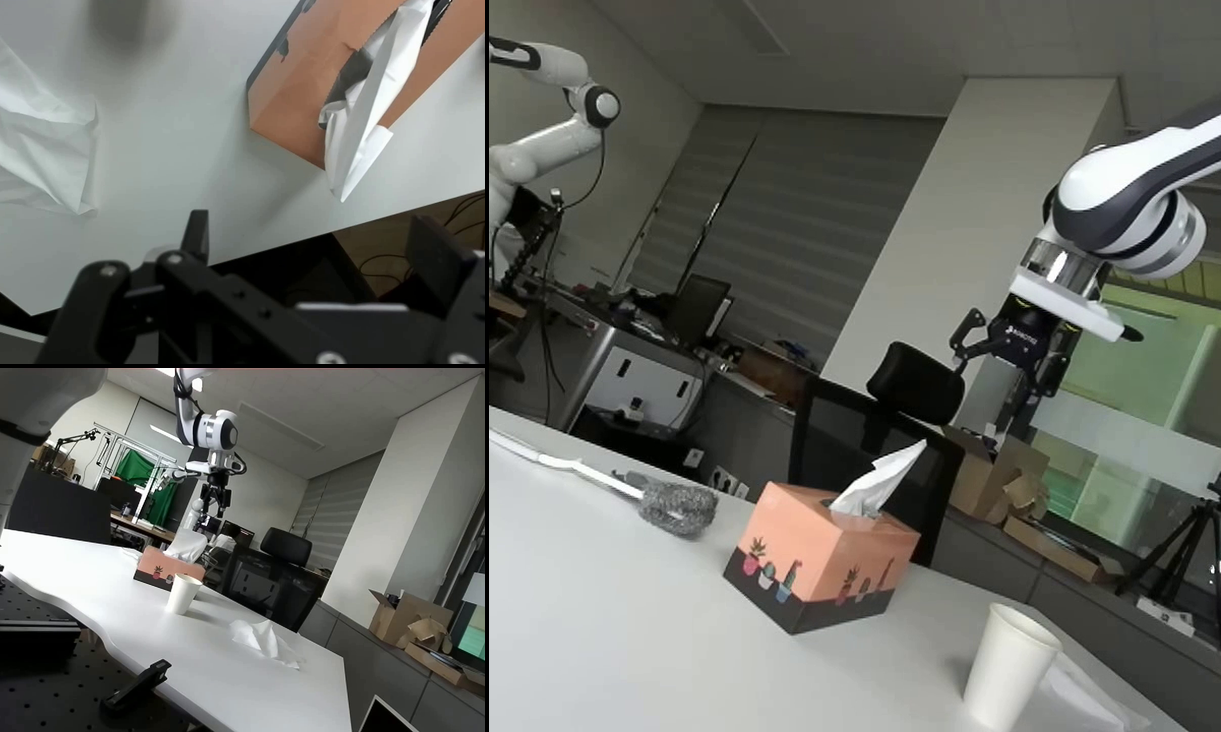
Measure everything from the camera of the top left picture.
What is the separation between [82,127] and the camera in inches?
18.26

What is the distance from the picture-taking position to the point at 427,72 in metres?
0.329

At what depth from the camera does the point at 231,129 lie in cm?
50.2

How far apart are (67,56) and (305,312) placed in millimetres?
447

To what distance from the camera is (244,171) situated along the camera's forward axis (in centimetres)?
54.5

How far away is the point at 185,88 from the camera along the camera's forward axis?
465mm

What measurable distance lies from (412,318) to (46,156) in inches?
19.85

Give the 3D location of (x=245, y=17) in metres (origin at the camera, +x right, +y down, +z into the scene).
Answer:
(0.002, -0.183, 0.415)

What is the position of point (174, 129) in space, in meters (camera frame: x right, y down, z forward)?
(-0.092, -0.071, 0.501)

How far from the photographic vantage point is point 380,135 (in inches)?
11.57

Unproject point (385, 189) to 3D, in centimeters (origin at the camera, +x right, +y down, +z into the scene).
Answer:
(21.8, 1.2, 56.9)

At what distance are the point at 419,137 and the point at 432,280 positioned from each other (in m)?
0.423

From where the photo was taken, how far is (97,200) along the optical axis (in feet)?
1.882

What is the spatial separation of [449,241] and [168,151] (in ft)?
1.422

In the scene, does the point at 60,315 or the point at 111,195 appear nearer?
the point at 60,315

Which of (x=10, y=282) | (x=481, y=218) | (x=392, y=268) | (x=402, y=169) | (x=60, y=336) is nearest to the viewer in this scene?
(x=60, y=336)

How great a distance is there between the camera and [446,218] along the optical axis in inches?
62.50

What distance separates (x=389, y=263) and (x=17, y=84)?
1717 millimetres

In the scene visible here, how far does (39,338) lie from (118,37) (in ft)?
3.717

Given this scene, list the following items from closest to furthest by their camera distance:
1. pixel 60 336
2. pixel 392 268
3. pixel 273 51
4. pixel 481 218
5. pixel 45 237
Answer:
pixel 60 336, pixel 273 51, pixel 45 237, pixel 481 218, pixel 392 268

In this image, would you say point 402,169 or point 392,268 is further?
point 392,268

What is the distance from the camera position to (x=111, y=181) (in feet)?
1.808
